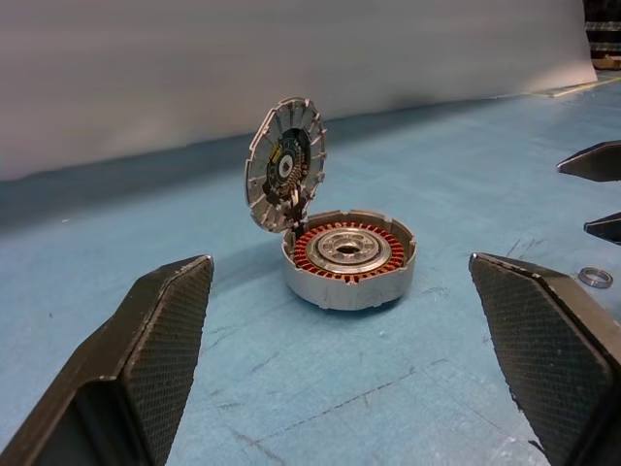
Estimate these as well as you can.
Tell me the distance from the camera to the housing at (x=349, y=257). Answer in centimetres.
About 26.0 cm from the camera.
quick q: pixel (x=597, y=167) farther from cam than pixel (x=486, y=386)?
Yes
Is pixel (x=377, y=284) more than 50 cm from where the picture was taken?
No
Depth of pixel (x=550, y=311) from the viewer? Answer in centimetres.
7.3 cm or so.
